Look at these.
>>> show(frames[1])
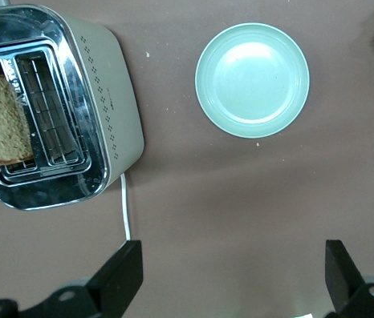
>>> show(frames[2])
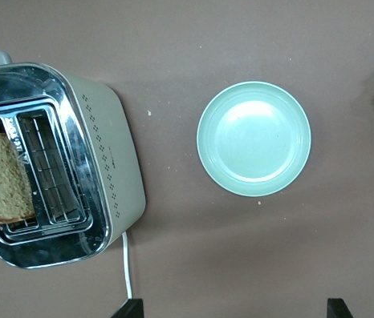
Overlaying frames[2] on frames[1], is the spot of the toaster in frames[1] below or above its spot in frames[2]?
above
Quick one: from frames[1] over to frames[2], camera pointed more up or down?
up
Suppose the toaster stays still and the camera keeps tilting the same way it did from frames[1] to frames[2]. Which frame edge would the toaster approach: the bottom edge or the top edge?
the bottom edge
